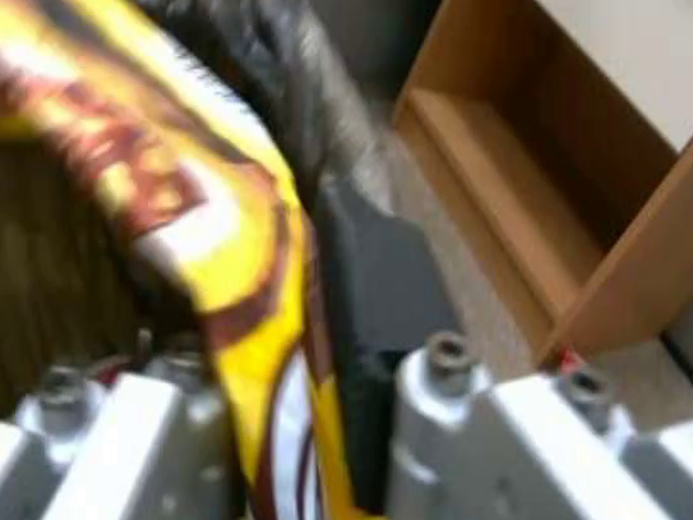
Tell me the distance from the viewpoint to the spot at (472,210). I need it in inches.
Roughly 38.8 in.

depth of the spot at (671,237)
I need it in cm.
Roughly 84.8 cm.

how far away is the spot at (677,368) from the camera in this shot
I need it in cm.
Roughly 105.3 cm.

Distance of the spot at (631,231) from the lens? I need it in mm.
Roughly 798 mm.

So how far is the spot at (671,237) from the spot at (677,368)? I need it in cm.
Roughly 27.2 cm.

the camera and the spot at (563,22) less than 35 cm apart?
No.

